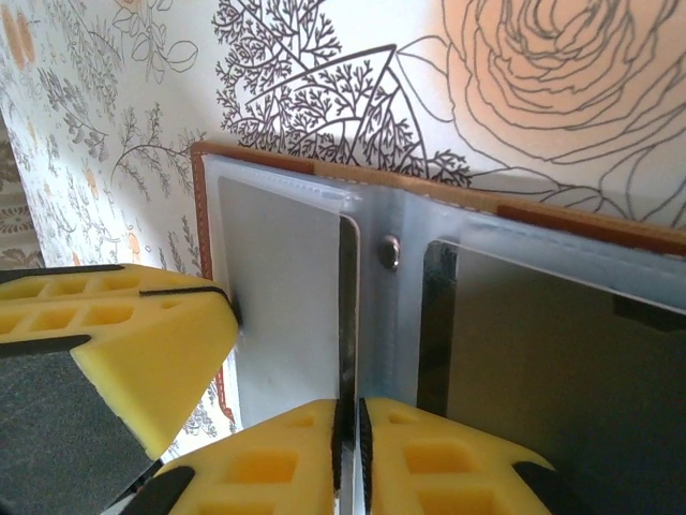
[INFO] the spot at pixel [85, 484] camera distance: 95 mm
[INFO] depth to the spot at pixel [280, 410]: 123 mm
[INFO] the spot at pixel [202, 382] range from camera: 110 mm
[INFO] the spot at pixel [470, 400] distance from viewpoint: 72 mm
